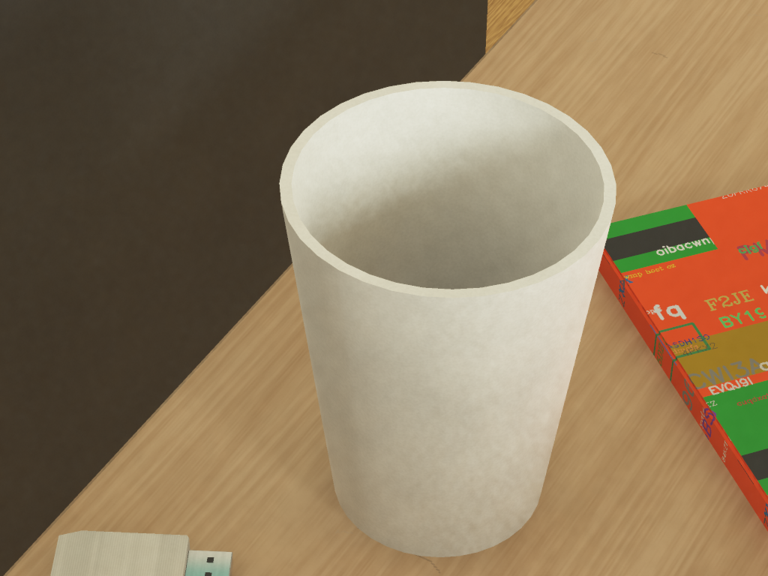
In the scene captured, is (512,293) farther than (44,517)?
No

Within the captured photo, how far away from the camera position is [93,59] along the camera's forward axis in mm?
789

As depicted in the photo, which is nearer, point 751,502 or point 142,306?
point 751,502

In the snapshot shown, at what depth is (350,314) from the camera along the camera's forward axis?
1.806ft

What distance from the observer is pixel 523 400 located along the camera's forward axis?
1.878 ft

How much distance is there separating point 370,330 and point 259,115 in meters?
0.379

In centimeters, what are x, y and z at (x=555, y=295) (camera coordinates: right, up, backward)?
(4.1, -0.2, -54.6)

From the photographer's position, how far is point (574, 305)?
1.834ft

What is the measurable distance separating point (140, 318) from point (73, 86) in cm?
13.4

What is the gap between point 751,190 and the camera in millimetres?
716

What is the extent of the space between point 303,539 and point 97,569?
0.058 m

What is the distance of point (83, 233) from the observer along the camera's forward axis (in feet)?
2.709

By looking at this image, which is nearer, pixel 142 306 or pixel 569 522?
pixel 569 522

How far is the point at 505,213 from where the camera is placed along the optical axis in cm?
61.1

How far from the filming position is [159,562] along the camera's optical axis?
23.64 inches

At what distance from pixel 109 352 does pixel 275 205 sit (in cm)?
12.0

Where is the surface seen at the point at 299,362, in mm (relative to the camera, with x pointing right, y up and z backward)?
(-25, -22, -671)
